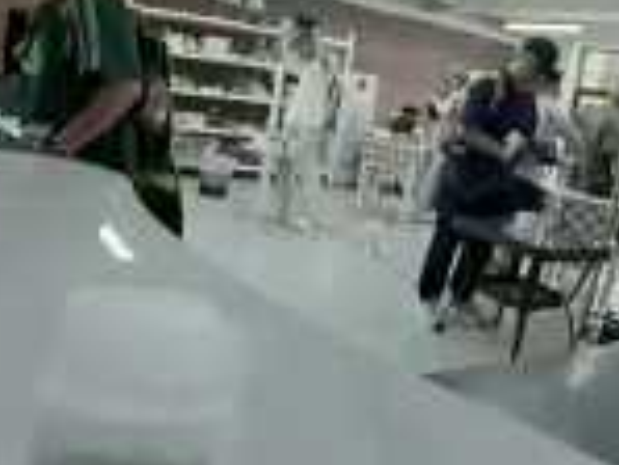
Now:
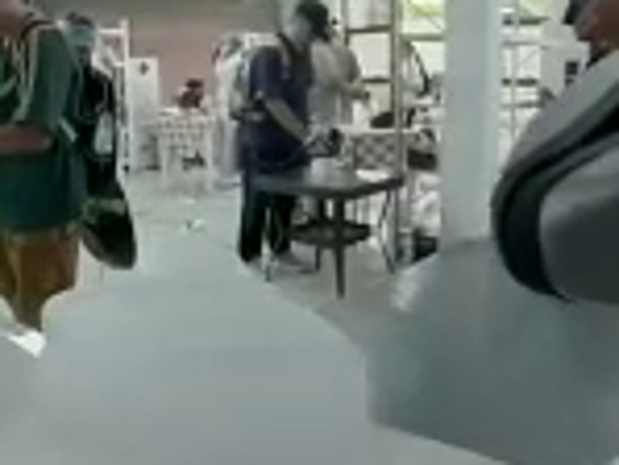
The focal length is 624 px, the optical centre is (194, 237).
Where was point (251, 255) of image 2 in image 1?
[430, 294]
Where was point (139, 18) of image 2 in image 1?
[368, 34]
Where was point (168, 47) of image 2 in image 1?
[391, 69]
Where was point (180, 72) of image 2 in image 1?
[398, 96]
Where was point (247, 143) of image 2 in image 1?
[448, 178]
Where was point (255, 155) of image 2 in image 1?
[454, 192]
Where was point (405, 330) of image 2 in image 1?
[568, 408]
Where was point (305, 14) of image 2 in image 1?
[533, 52]
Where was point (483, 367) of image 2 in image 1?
out of view
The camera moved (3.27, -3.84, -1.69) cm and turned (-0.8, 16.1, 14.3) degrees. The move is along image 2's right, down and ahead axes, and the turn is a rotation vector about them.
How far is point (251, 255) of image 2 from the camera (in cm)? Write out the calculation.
Same point in image 1: (430, 294)
Lens distortion: too large to triangulate
Estimated depth ≈ 348.4 cm
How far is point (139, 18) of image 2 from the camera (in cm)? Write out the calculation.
Same point in image 1: (368, 34)
Lens distortion: too large to triangulate
Estimated depth ≈ 439.1 cm
